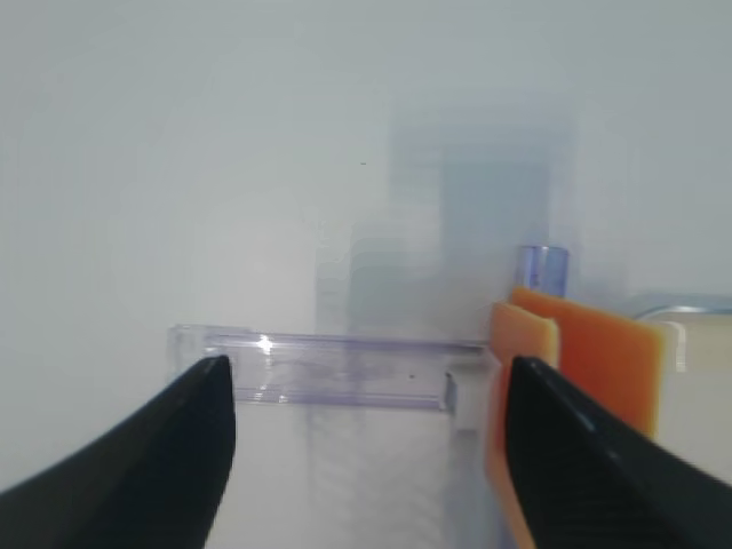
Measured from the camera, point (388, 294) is 0.277 m away.
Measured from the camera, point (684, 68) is 0.267 m away.
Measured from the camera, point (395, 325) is 0.278 m away.
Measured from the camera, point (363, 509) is 0.285 m away.
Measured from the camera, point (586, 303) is 0.277 m away.
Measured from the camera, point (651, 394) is 0.189 m away.
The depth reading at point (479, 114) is 0.271 m.
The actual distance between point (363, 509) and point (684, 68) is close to 0.266 m.
